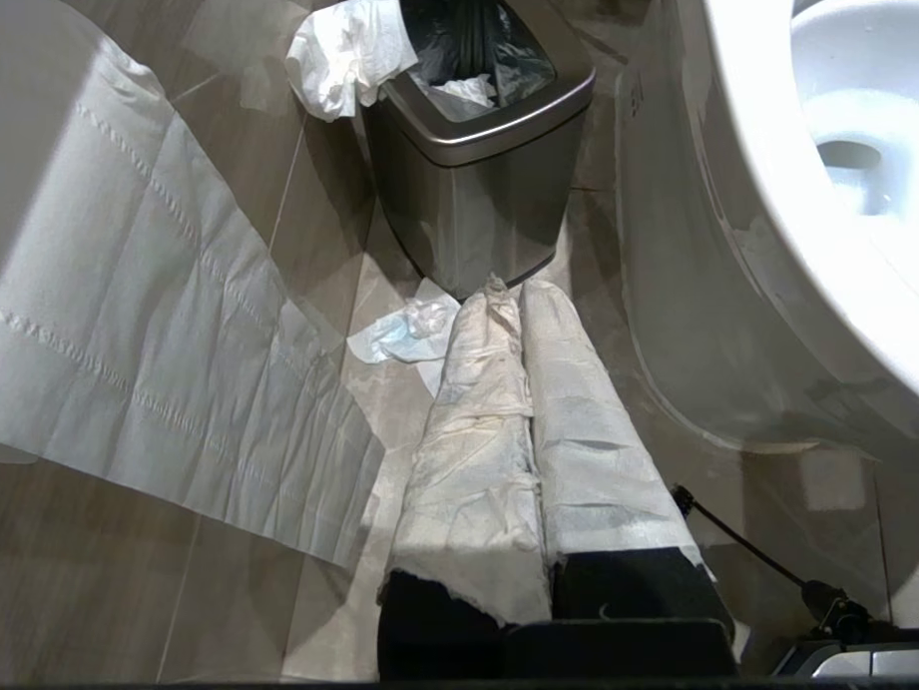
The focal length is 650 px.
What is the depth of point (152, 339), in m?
0.192
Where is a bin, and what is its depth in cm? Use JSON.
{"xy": [477, 160], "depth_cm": 57.2}
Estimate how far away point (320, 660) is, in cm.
66.2
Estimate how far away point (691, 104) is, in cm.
46.9
